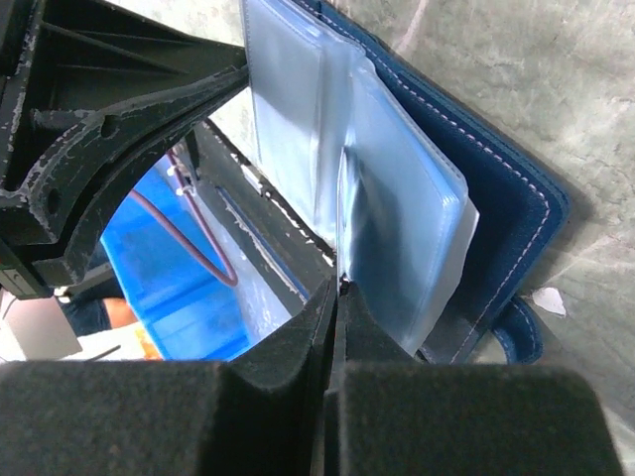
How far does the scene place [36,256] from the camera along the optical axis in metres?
0.147

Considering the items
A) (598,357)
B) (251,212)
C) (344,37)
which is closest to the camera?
(598,357)

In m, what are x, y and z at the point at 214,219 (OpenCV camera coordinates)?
(-0.107, -0.019, 0.464)

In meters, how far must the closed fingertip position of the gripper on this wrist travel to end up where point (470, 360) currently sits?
0.054

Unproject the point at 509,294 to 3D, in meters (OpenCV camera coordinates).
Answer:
(0.053, 0.015, 0.114)

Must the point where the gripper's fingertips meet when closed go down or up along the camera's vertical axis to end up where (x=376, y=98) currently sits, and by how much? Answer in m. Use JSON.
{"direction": "up", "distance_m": 0.058}

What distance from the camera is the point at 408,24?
0.113 m

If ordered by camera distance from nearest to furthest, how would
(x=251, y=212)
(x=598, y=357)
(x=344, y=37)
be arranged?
1. (x=598, y=357)
2. (x=344, y=37)
3. (x=251, y=212)

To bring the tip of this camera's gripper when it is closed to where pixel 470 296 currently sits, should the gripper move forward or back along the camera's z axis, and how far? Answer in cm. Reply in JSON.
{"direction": "back", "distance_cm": 2.1}

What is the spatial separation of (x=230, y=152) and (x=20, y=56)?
7.00 inches

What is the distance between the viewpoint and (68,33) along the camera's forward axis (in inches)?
6.17

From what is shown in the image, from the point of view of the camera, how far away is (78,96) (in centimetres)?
15.9

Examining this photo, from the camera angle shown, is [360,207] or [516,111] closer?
[516,111]

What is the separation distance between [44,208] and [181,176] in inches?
16.42

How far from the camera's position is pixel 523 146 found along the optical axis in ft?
0.320

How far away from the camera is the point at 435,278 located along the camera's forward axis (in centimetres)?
11.8

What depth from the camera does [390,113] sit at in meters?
0.121

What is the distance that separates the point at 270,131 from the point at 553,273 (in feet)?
0.436

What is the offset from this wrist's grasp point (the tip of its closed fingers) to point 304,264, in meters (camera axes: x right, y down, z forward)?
(-0.016, -0.001, 0.130)

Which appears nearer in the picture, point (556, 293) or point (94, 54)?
point (556, 293)

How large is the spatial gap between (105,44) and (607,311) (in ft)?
0.600

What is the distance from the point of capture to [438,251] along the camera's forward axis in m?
0.112

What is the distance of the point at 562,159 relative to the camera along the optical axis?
90 mm

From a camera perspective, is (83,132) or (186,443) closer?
(186,443)

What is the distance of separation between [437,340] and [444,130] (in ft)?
0.259

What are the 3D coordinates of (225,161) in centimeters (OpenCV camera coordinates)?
(-7.0, -5.9, 33.8)

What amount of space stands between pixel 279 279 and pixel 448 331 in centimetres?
20.1
